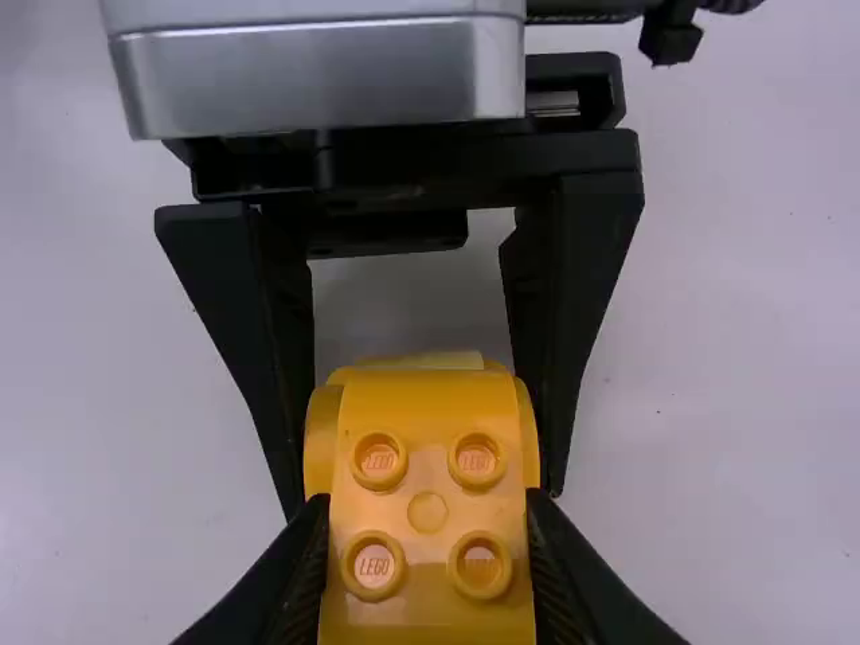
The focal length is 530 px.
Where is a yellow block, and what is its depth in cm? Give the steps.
Position in the image: (422, 446)
Endpoints: (332, 499), (524, 499)
Size in the image = 524 − 332 = 192 px
Physical size ≈ 3.1 cm
Depth = focal length × physical size ÷ size in the image = 530 × 3.1 ÷ 192 = 8.6 cm
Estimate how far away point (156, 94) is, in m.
0.060
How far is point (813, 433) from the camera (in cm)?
15.7
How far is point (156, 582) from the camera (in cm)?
13.6
